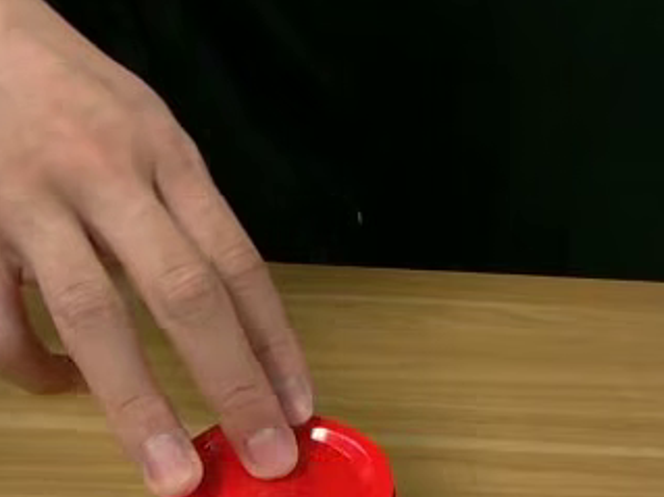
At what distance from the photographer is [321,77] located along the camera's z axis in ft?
2.19

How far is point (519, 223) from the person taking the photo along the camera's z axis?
0.79 m

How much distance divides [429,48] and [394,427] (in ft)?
1.22

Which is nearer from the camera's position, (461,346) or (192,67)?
(461,346)

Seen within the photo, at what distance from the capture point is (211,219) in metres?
0.23

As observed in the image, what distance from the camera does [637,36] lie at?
2.467 feet

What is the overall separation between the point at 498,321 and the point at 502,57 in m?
0.27

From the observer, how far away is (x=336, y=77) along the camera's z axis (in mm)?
666

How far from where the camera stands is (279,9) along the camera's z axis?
63.9cm

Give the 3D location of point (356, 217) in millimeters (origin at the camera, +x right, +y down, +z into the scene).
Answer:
(22, -26, 715)

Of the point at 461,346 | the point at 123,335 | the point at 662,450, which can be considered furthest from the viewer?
the point at 461,346

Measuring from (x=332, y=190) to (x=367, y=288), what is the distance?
13.5cm

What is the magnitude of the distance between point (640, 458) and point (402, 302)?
21.1 centimetres

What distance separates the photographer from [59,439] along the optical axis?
0.42m

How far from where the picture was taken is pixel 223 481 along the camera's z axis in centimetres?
20.9

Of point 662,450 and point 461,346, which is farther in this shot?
point 461,346

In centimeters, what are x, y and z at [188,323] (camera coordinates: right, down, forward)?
(-3.7, 2.0, 20.8)

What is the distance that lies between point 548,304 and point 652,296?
8.7cm

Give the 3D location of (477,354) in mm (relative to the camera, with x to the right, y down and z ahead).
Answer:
(93, 68, 514)

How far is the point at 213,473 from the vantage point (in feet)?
0.69

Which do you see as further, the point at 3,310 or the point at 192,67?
the point at 192,67

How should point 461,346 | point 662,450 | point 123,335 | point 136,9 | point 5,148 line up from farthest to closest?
point 136,9, point 461,346, point 662,450, point 5,148, point 123,335
